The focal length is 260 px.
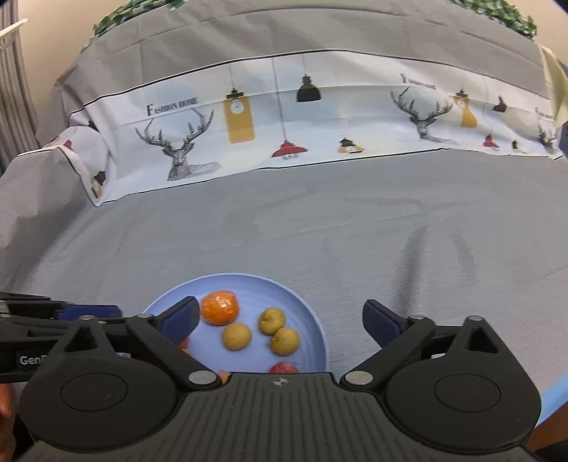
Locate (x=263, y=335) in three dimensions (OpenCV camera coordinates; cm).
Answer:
(-1.7, 9.4, 24.8)

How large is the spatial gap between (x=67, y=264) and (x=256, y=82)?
1.761 ft

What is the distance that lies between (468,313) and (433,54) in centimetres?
64.1

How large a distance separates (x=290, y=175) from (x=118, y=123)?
1.463ft

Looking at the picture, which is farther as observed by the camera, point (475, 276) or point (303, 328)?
point (475, 276)

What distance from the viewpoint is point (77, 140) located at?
1.463ft

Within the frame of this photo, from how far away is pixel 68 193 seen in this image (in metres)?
0.40

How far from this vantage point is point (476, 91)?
0.51 m

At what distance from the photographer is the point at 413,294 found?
0.26 m

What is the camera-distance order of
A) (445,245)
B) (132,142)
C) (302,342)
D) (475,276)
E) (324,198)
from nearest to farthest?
(302,342)
(475,276)
(445,245)
(324,198)
(132,142)

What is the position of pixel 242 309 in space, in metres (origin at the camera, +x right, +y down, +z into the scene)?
(-0.041, 0.075, 0.272)

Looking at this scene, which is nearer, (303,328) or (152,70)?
(303,328)

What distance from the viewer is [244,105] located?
555 mm

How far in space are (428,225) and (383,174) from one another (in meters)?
0.15

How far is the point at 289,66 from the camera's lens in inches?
20.03

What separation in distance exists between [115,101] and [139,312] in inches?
20.77

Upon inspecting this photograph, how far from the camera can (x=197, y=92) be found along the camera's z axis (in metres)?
0.53

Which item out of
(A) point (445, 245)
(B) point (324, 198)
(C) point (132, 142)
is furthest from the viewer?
(C) point (132, 142)

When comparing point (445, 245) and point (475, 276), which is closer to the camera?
point (475, 276)

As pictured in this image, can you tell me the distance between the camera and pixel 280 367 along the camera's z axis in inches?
7.77

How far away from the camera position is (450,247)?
12.13 inches

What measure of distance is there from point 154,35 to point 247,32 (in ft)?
0.77

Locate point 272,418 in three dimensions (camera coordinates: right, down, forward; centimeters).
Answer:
(-0.2, 3.6, 4.5)
